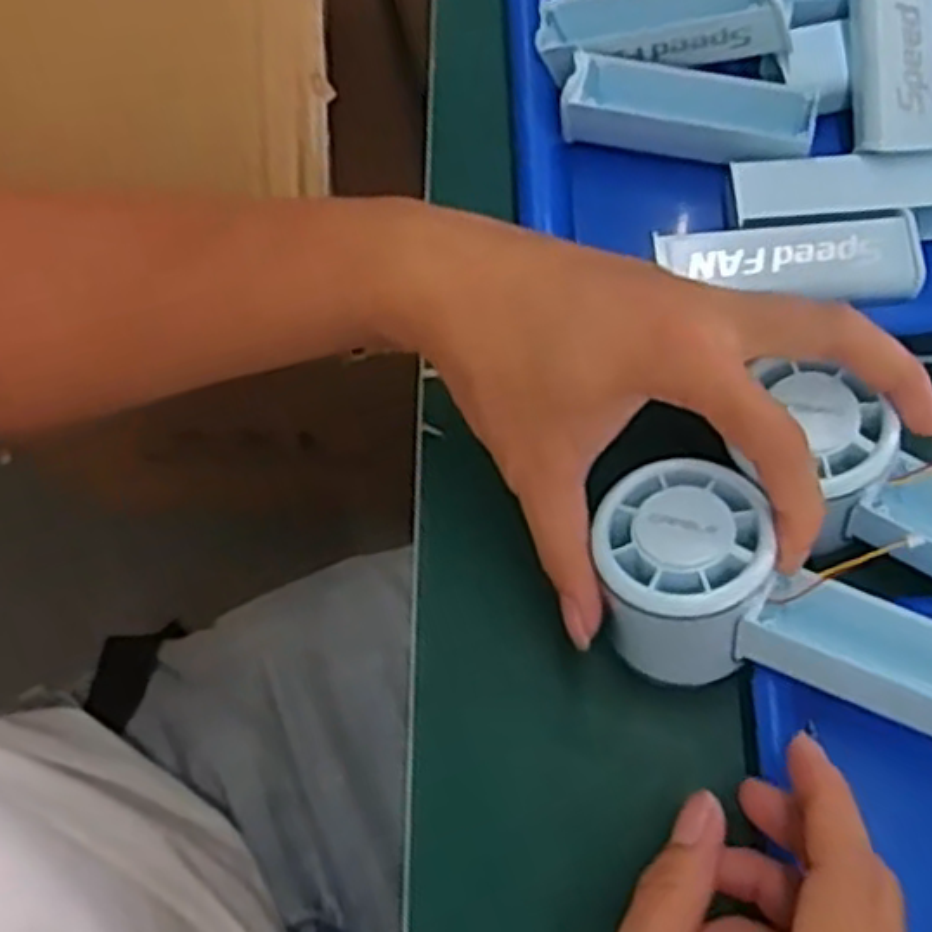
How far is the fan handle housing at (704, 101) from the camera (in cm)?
44.5
